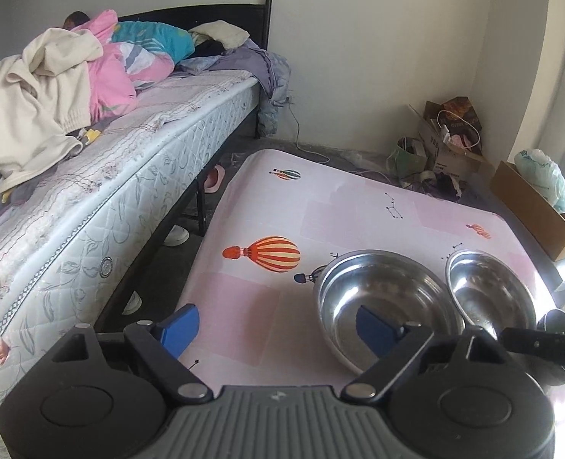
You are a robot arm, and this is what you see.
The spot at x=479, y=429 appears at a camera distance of 3.8 cm.
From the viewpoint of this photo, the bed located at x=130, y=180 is 52.4 cm away.
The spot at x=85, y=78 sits 52.6 cm from the camera.
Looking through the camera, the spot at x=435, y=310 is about 27.1 cm away.
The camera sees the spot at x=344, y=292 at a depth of 29.1 cm.
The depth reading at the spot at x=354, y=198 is 49.5 cm.
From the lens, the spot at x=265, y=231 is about 39.2 cm away.
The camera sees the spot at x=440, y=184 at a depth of 134.7 cm.
